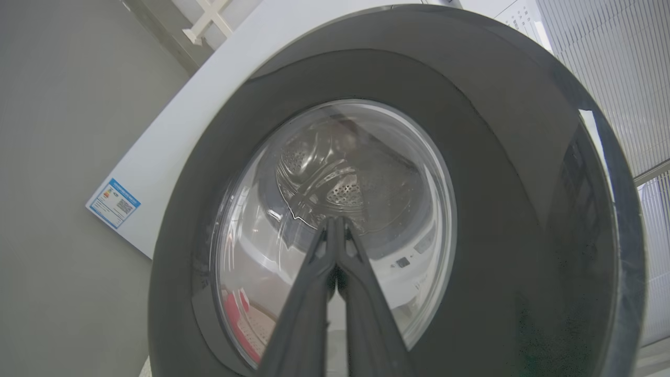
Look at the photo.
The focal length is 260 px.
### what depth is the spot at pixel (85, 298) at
The depth is 0.468 m.

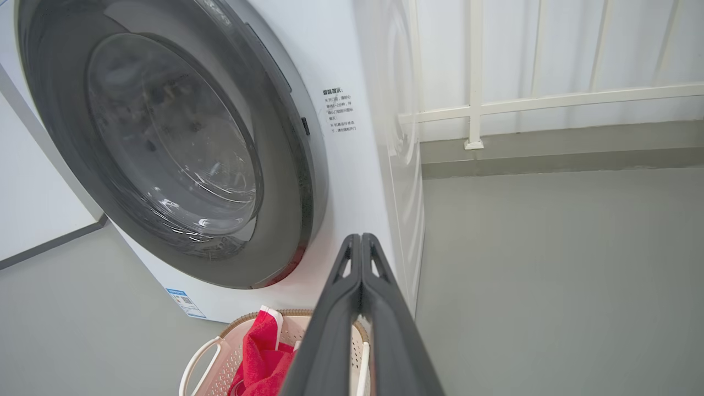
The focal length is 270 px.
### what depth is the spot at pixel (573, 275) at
The depth is 0.656 m.

